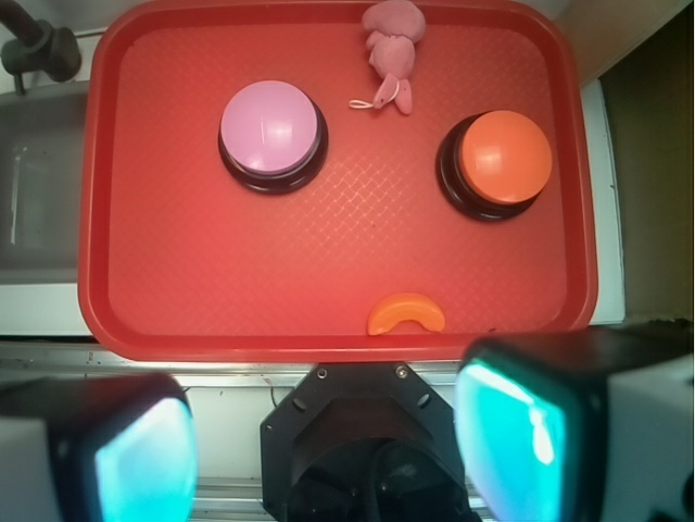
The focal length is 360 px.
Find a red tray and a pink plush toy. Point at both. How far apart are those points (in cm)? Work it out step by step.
Red tray: pixel (326, 305), depth ≈ 28.3 cm
Pink plush toy: pixel (390, 49), depth ≈ 26.4 cm
Offset in the image plane ≈ 20.0 cm
Depth offset = 28.3 - 26.4 = 1.9 cm
Total distance = √(offset in the image plane² + depth offset²) = √(20.0² + 1.9²) = 20.1 cm
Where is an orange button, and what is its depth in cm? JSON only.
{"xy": [502, 157], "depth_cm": 25.6}
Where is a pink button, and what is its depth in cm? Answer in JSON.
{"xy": [272, 128], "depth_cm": 25.6}
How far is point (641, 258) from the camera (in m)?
0.284
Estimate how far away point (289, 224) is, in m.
0.285
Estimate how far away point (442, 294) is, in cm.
28.5
